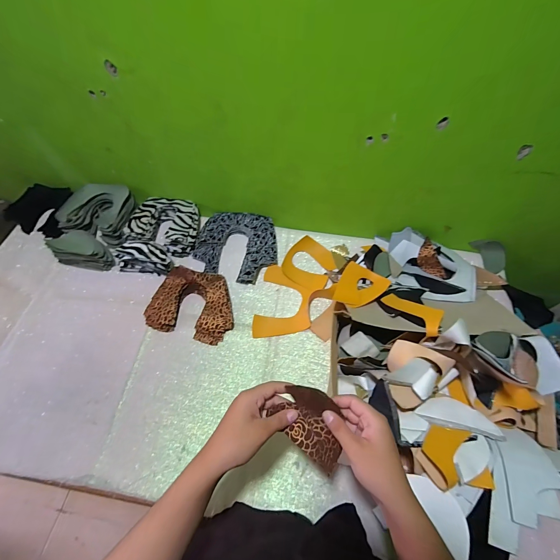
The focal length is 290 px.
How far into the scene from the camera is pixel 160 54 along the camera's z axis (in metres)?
0.485

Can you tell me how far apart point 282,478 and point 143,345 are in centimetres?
36.4

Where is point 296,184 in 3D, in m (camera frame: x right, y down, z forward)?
(0.037, -0.217, 0.659)

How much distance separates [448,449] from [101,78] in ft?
2.672

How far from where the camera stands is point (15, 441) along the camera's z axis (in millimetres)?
508

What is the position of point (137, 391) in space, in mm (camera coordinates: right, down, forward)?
(-271, 213, 550)

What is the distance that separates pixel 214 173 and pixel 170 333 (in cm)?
37.4

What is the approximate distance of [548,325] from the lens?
743 mm

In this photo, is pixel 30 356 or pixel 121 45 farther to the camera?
pixel 30 356

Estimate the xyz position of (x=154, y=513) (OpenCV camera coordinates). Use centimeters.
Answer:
(-12.9, 23.9, 29.7)

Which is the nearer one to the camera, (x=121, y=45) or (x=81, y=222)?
(x=121, y=45)

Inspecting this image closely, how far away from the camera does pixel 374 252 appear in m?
0.667

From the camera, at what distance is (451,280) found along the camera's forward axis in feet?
2.090

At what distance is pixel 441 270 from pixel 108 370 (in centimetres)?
72.5

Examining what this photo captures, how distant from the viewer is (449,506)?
1.235ft

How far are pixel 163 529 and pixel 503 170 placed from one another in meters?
0.738

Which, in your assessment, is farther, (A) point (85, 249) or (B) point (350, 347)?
(A) point (85, 249)

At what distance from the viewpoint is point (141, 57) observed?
1.597 ft

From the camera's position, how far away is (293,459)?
0.497 meters

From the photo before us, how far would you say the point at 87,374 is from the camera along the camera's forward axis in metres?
0.567

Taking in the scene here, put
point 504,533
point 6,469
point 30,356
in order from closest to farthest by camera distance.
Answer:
point 504,533
point 6,469
point 30,356

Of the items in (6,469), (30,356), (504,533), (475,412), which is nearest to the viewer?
(504,533)

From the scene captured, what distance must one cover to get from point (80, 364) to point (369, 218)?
69.3 cm
